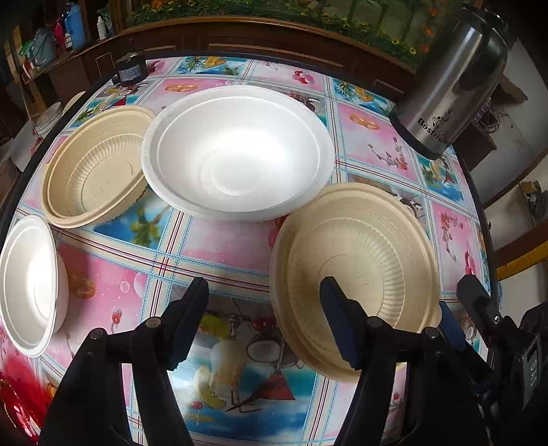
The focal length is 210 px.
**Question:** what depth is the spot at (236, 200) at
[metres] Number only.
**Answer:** 0.19

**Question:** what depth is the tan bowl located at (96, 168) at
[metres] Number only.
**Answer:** 0.19

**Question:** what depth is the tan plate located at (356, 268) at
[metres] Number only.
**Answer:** 0.17

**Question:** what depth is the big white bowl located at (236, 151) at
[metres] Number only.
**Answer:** 0.21

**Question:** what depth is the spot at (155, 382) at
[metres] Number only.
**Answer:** 0.04

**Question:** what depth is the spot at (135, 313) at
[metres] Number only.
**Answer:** 0.14

